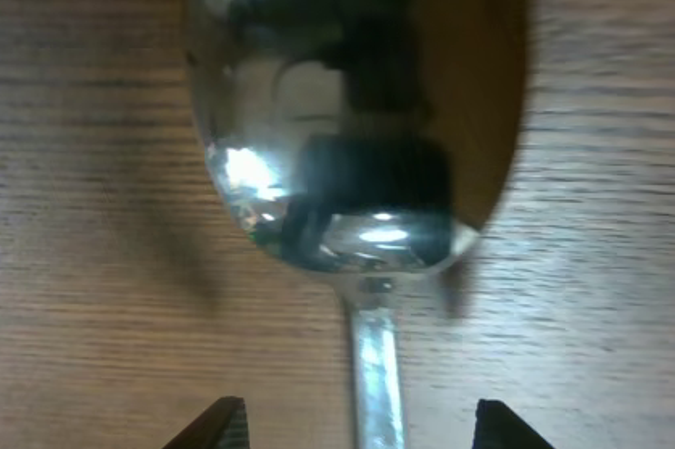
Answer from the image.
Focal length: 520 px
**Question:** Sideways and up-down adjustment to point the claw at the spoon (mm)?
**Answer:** right: 0 millimeters, up: 66 millimeters

